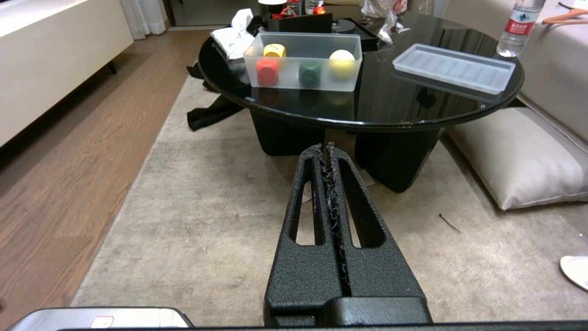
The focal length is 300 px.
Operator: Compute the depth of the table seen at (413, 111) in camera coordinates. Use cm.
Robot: Around 61.1 cm
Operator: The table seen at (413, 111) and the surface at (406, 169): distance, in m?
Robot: Around 0.333 m
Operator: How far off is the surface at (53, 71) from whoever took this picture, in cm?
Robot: Around 127.7 cm
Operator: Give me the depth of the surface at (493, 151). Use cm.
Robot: Around 99.6 cm
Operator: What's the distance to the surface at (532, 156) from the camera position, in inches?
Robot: Around 37.2 in
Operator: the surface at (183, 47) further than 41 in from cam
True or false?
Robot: True
